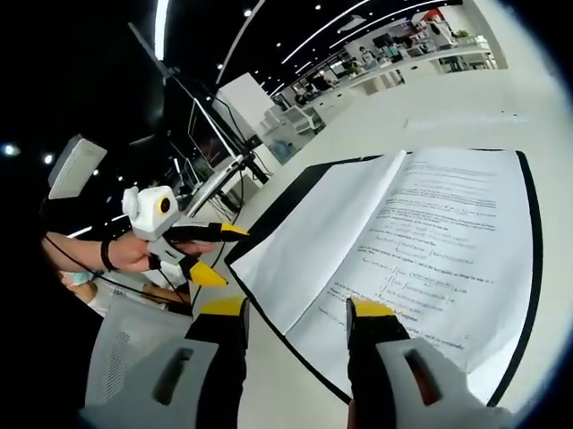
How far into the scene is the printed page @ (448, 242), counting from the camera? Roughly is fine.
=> 12 centimeters
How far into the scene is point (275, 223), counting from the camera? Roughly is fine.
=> 37 centimeters
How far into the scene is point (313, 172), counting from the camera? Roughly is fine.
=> 45 centimeters
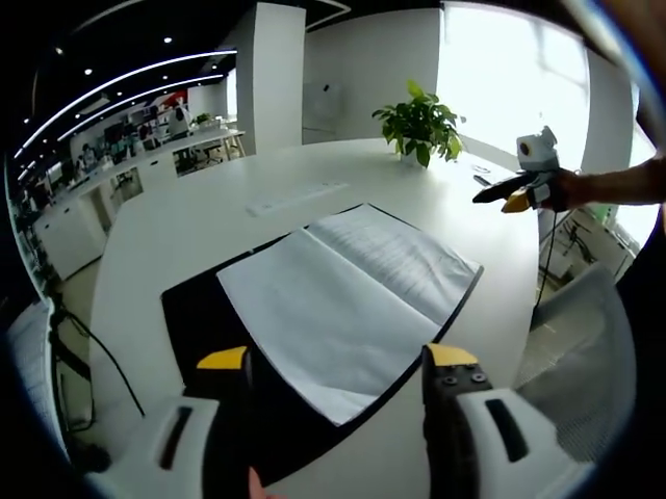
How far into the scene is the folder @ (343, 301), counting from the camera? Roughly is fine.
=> 29 centimeters
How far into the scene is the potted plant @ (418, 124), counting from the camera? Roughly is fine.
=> 72 centimeters
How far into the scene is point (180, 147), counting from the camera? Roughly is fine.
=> 162 centimeters
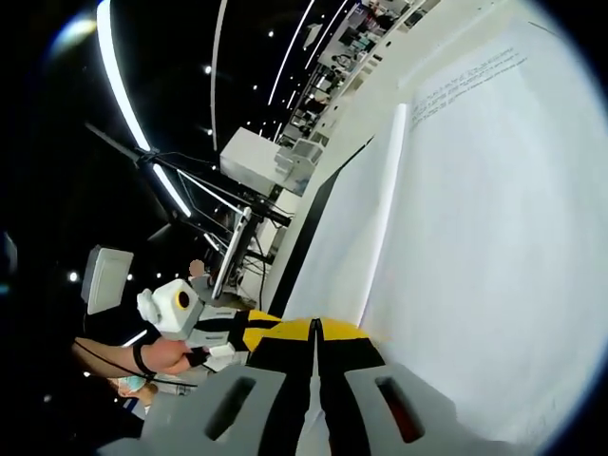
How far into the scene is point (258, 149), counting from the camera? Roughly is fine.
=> 435 centimeters
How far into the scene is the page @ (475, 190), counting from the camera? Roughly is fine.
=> 7 centimeters
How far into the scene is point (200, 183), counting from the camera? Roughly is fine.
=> 48 centimeters
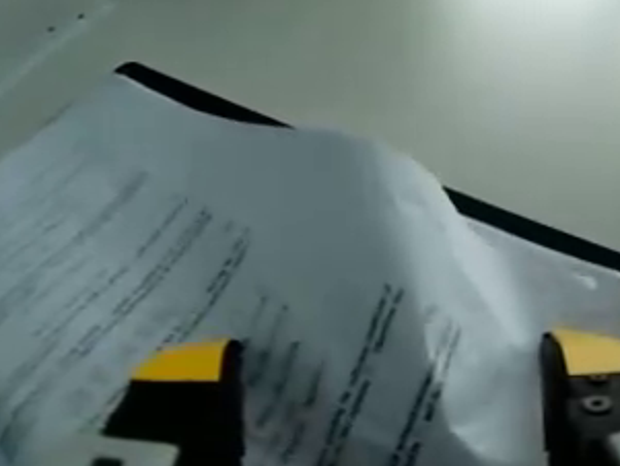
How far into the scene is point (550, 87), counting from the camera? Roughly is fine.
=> 20 centimeters
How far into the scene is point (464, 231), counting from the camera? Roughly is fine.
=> 15 centimeters
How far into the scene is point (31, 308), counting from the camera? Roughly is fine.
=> 15 centimeters
